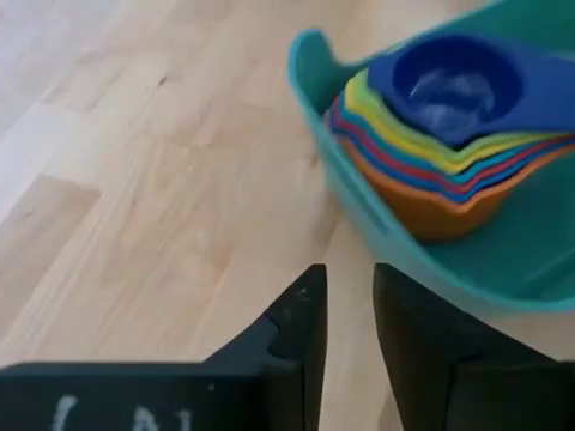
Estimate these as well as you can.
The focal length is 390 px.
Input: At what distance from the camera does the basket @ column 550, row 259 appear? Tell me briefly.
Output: Approximately 177 mm.
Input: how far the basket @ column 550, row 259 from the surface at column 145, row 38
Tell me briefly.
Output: Around 305 mm.
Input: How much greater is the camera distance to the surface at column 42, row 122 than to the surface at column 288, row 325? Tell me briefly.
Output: About 202 mm.
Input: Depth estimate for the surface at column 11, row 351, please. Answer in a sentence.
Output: The camera is 196 mm from the surface at column 11, row 351.
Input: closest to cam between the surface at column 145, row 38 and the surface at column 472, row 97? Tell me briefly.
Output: Looks like the surface at column 472, row 97.
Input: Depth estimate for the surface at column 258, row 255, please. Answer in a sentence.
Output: Its depth is about 200 mm.
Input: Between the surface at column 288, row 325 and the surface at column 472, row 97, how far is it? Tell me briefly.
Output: About 134 mm, straight-line.
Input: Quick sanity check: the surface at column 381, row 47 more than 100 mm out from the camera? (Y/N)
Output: Y
